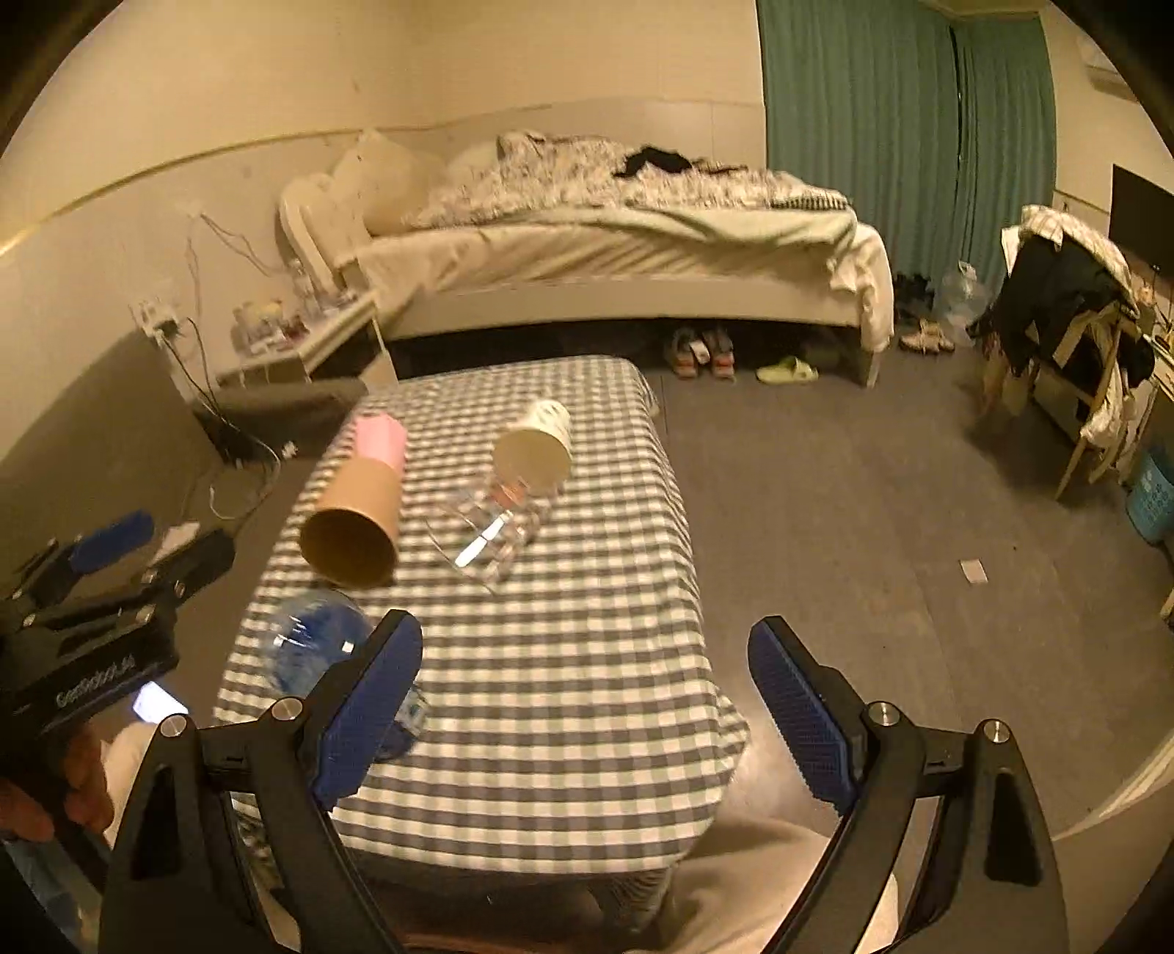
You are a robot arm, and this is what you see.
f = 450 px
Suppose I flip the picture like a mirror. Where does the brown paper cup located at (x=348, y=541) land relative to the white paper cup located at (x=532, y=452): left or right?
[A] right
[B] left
[A]

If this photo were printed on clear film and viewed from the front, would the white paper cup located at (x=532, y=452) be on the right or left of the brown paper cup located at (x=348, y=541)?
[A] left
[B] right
[B]

